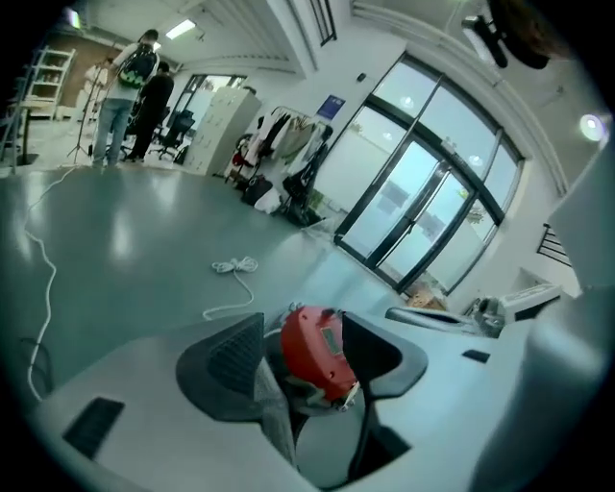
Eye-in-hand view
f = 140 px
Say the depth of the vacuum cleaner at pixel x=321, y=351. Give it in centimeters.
Approximately 22.2cm.
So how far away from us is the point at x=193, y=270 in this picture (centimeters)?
Approximately 64.8cm.
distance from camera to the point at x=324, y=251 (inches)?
Approximately 81.2in.
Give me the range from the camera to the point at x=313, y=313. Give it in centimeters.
Approximately 30.2cm.
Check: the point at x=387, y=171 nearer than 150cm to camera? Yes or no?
No.
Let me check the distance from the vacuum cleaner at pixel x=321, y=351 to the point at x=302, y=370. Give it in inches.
Approximately 1.9in.
